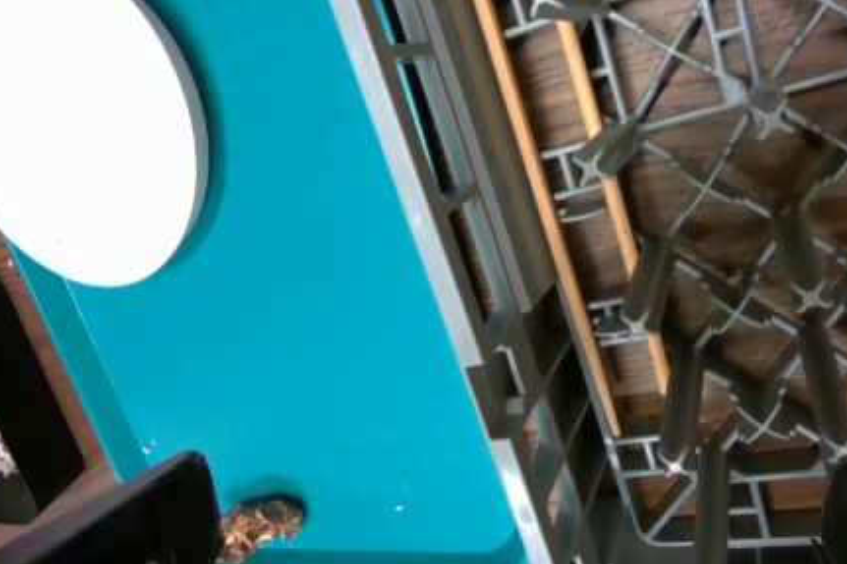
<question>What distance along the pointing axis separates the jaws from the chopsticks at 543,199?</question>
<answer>Approx. 0.189m.</answer>
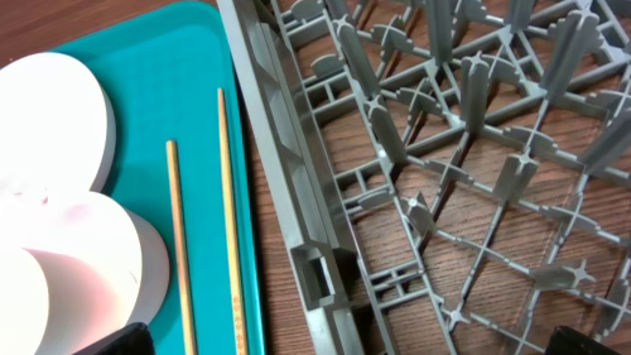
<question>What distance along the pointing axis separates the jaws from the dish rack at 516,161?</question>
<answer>Approx. 0.099m.</answer>
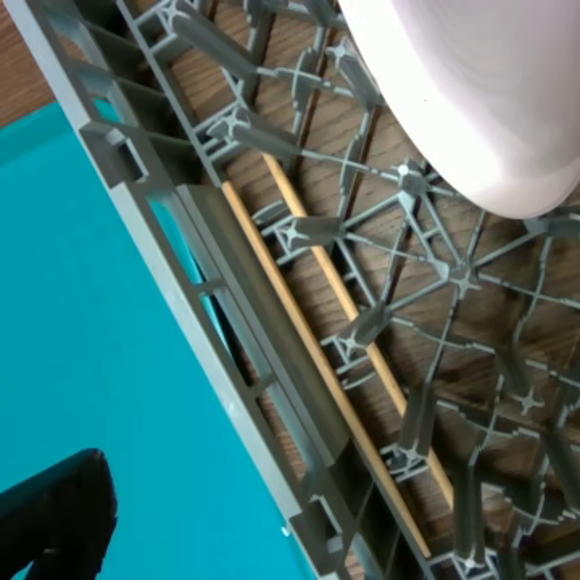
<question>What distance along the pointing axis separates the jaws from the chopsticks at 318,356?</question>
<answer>Approx. 0.183m.</answer>
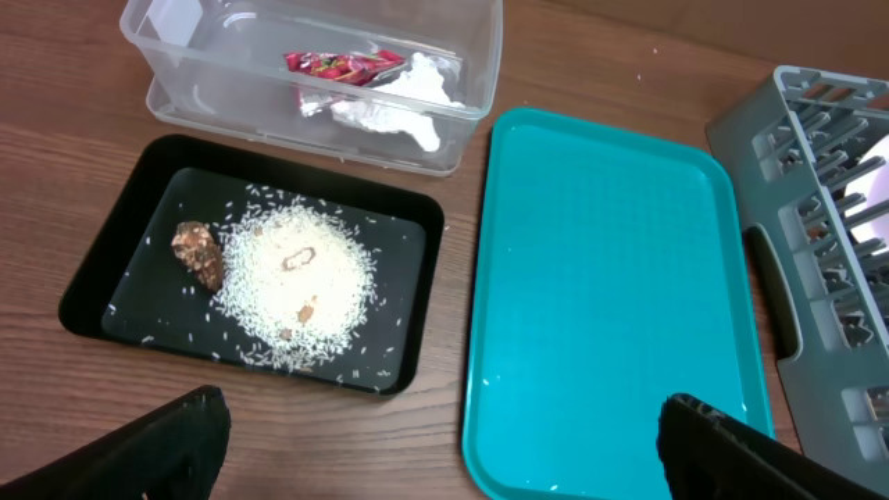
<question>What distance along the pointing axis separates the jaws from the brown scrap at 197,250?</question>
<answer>Approx. 0.267m.</answer>
